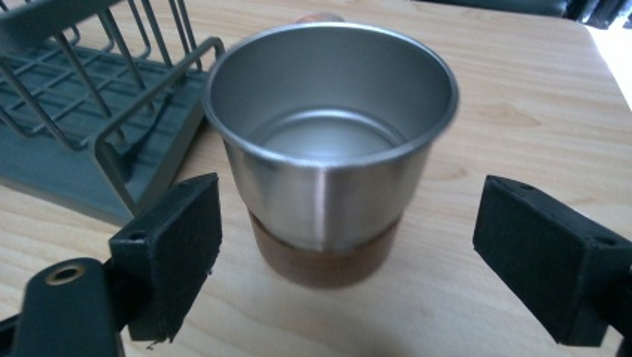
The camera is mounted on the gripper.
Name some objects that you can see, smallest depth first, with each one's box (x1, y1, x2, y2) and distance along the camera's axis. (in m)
stainless steel cup: [203, 22, 458, 251], 0.137 m
green dish rack: [0, 0, 224, 223], 0.176 m

